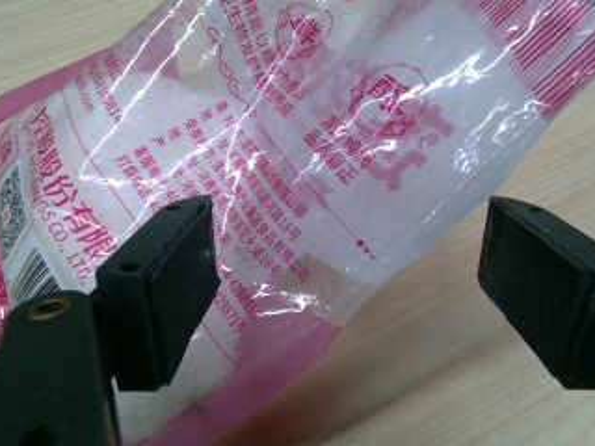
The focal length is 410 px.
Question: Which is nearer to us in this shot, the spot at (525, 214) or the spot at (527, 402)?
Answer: The spot at (525, 214), it seems.

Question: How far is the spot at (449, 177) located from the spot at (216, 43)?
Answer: Roughly 7.3cm.

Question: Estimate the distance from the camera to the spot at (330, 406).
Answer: It's about 12.2cm away.

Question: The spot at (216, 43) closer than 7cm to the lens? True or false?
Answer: false

